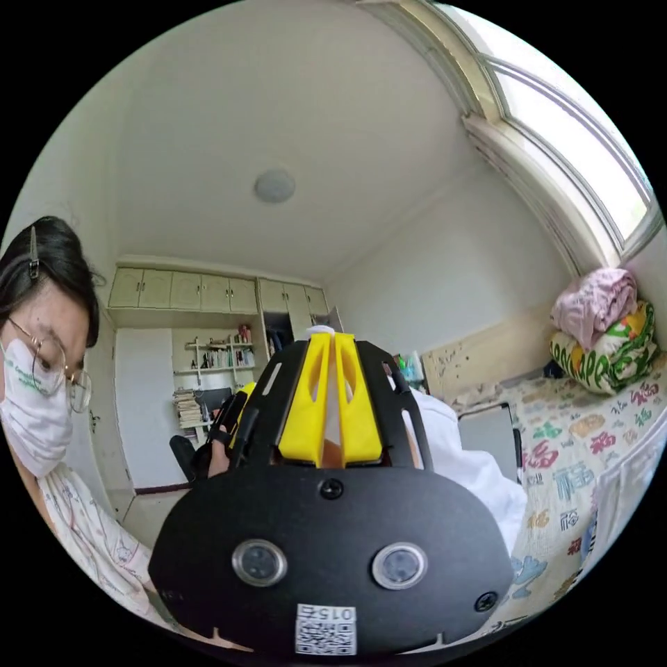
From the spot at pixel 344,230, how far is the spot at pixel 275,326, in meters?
3.29 m
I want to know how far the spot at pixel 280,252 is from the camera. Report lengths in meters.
4.79 m
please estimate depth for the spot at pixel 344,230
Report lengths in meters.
4.58 m
